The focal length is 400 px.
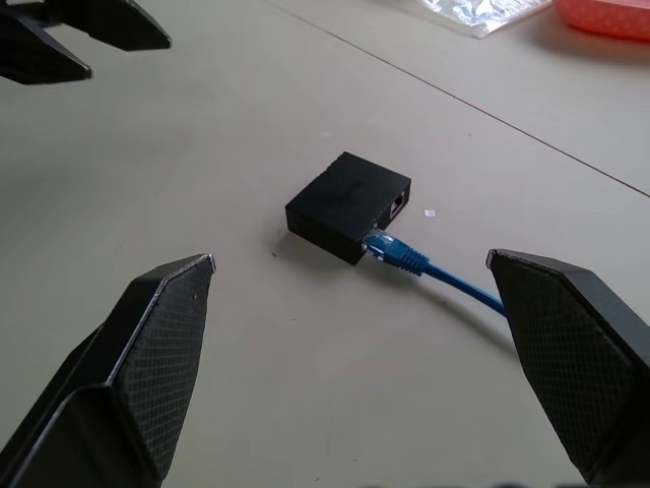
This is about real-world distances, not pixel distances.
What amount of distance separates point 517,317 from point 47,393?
0.088m

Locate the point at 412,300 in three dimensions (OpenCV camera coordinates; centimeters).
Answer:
(4.4, 2.7, 18.8)

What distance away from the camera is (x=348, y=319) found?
185mm

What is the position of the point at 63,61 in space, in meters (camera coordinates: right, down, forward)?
(-0.125, -0.089, 0.193)

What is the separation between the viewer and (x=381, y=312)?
18.6 centimetres

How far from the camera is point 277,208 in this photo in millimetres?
232

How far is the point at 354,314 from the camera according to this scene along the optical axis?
18.7 cm

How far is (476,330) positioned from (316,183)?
111 mm

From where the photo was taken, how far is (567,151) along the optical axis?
9.74 inches

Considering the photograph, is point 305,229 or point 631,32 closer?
point 305,229

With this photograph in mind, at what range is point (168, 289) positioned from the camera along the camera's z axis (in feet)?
0.245

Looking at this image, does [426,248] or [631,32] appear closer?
[426,248]

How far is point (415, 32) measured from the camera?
1.219ft

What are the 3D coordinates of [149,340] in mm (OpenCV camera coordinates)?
(-28, 16, 66)

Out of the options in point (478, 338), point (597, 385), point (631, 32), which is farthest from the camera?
point (631, 32)

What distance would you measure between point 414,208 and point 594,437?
6.75 inches

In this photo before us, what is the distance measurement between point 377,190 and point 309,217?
0.131ft

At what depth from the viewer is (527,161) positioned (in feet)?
0.806

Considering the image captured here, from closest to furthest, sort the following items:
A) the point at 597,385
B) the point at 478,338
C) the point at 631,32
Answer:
1. the point at 597,385
2. the point at 478,338
3. the point at 631,32

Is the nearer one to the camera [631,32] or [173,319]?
[173,319]

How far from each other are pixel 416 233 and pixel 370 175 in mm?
41

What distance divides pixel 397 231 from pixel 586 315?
6.02 inches

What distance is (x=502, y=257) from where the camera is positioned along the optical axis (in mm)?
95
